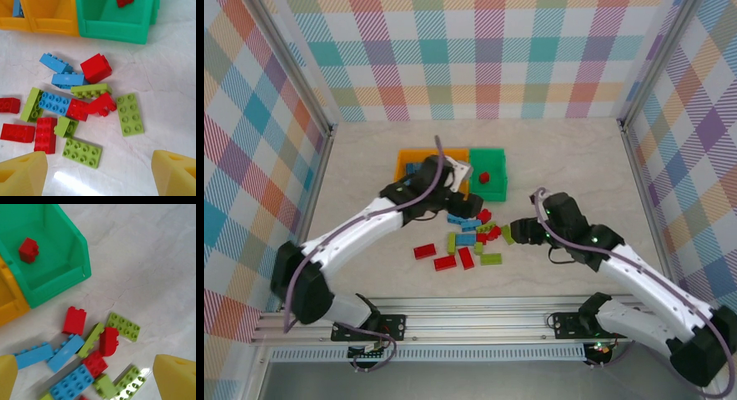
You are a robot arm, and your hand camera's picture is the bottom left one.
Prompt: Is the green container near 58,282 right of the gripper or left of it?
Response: Left.

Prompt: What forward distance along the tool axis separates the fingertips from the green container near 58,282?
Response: 18 centimeters.

